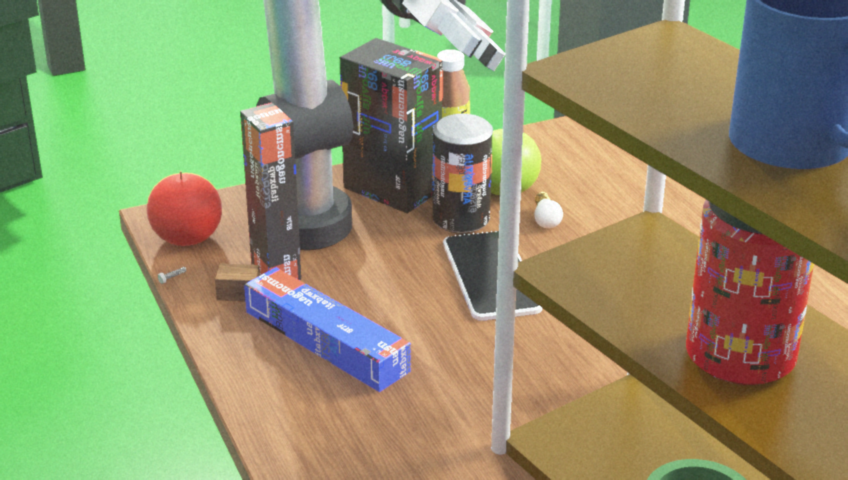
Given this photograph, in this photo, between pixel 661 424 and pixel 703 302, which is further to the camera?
pixel 661 424

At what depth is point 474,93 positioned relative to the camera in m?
3.622

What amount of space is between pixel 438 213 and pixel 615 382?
0.342m

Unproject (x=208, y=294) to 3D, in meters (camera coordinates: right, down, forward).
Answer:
(-0.229, 0.058, 1.538)

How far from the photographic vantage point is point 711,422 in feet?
3.475

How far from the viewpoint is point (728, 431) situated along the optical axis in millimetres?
1046

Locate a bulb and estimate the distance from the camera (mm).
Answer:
(547,211), 1630 mm

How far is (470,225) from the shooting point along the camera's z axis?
1632 mm

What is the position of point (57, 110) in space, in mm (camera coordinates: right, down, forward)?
(-895, -316, 3540)

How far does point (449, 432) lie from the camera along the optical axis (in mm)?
1350

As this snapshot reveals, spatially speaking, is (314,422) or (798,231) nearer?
(798,231)

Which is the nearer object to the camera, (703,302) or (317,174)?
(703,302)

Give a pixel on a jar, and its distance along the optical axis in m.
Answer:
[745, 302], 1.043 m

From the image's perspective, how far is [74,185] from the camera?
3238 mm

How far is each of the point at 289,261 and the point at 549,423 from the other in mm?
360

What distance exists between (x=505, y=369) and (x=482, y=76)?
2.489 m

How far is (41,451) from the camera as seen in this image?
2.486 meters

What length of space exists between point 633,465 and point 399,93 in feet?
1.710

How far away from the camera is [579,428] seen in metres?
1.332
